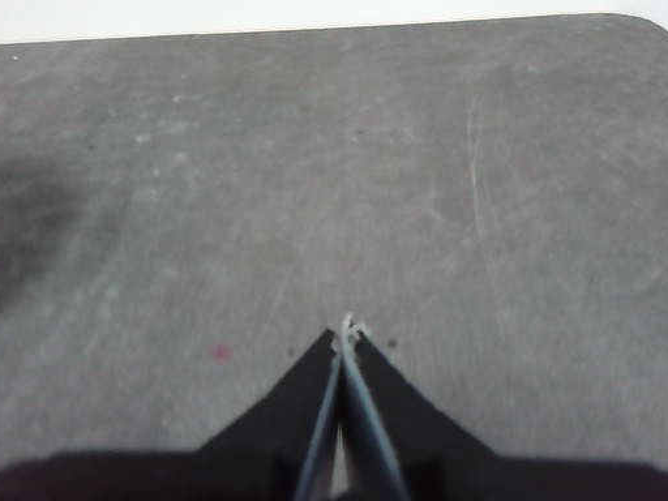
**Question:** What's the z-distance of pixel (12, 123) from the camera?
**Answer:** ~21.1 in.

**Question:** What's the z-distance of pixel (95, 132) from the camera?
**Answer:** ~20.3 in.

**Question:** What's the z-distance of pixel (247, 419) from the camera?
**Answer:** ~3.5 in.

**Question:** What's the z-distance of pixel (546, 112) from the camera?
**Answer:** ~20.1 in.

